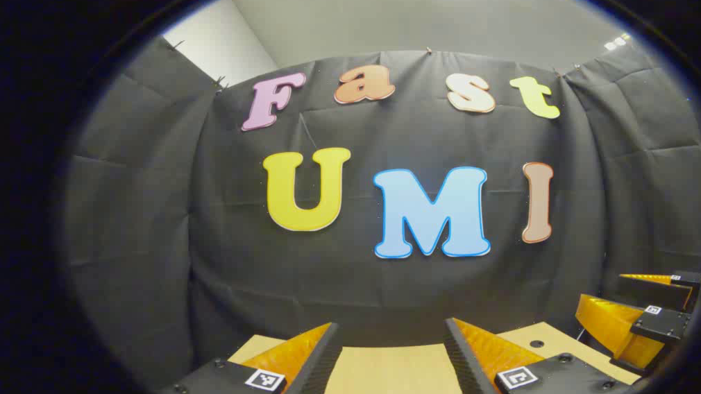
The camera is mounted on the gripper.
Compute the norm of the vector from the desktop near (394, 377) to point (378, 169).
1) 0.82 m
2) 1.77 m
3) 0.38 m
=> 1
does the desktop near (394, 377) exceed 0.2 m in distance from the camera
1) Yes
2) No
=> 1
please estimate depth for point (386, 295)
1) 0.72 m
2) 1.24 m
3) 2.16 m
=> 1
